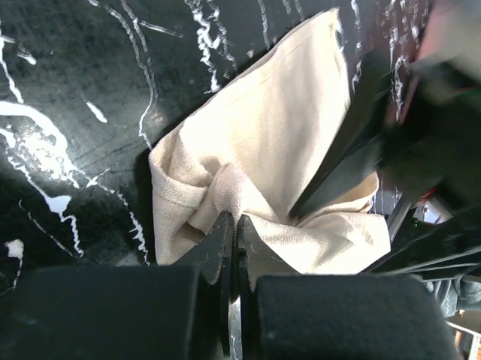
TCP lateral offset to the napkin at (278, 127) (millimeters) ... right: 27
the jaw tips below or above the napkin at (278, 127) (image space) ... below
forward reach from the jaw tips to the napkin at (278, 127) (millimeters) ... 82
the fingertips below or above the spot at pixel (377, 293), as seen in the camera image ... above
